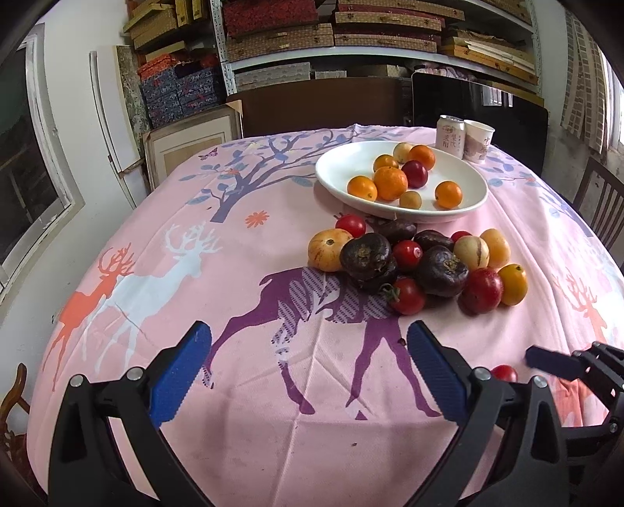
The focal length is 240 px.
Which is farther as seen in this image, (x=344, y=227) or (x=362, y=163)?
(x=362, y=163)

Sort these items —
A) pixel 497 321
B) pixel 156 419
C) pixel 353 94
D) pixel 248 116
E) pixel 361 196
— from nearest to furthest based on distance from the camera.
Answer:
pixel 156 419, pixel 497 321, pixel 361 196, pixel 353 94, pixel 248 116

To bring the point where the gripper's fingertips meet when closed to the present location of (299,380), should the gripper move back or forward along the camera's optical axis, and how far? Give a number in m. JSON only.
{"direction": "forward", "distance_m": 0.022}

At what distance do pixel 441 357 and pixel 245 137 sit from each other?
130.6 cm

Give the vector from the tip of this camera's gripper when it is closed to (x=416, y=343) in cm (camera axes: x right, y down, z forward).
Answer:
(5.1, 0.6, -3.0)

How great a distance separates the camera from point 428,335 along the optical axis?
0.093m

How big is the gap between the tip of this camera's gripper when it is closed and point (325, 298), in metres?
0.076

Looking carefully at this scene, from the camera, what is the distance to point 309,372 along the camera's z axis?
157 mm

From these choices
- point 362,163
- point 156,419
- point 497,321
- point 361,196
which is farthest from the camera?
point 362,163

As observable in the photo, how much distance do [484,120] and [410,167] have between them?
3.649 feet

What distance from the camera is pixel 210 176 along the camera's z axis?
44.8 centimetres

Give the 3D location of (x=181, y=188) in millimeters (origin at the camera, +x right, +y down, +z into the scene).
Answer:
(-257, -139, 423)

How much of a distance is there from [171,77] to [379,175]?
1.482 m

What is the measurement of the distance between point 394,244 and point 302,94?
1.121 m

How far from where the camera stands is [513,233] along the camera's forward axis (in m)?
0.229

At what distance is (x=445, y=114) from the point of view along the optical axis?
2.901ft

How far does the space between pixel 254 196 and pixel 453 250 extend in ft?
0.924

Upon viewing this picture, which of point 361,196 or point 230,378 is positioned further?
point 361,196

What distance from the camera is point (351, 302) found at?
19.9cm

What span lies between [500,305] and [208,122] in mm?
1353

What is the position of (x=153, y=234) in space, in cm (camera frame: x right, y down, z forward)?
(-23.4, -3.4, 30.8)

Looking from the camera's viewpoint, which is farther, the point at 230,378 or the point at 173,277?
the point at 173,277

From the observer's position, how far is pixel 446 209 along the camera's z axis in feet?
0.881

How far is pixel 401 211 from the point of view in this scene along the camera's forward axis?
0.742ft

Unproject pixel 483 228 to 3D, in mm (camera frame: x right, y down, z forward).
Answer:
(222, -36, 245)

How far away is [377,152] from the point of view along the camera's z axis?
0.399m

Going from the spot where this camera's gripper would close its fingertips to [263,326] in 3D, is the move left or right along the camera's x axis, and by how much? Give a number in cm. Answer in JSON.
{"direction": "left", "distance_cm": 3.7}
